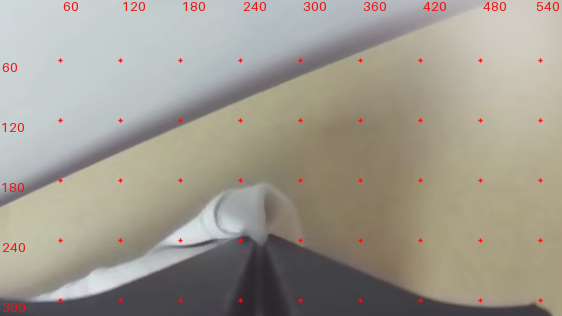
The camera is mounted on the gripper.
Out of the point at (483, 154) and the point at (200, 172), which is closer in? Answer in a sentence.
The nearer one is the point at (483, 154).
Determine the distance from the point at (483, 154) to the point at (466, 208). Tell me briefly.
Looks like 2.7 centimetres.
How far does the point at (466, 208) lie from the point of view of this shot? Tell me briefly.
Around 17.3 centimetres.
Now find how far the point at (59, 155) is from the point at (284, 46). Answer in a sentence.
My estimate is 20.3 centimetres.
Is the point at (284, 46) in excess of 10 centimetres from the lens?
Yes
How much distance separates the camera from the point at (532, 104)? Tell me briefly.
Approximately 17.4 centimetres.
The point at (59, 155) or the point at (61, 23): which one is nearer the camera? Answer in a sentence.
Pretty sure it's the point at (61, 23).
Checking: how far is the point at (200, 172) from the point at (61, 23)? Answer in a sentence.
I'd say 11.7 centimetres.
